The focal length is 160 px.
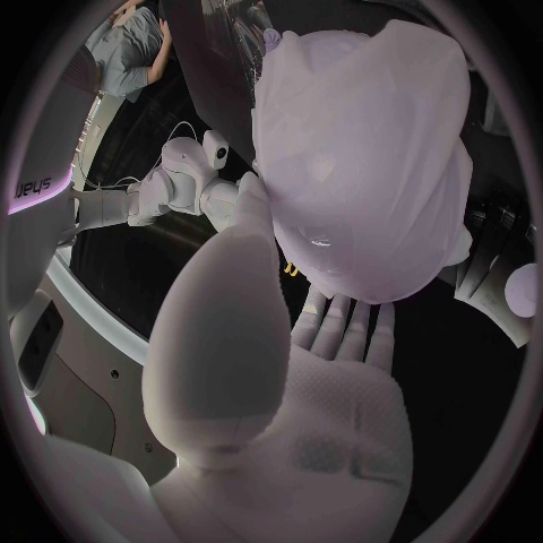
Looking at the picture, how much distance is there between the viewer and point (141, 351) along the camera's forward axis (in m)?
1.06

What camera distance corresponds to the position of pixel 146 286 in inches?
40.67

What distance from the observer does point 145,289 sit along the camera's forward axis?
40.67 inches

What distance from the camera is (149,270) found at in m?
1.01

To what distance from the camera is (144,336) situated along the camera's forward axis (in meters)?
1.16

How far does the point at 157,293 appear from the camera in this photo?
3.559 feet

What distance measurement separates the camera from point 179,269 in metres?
1.07
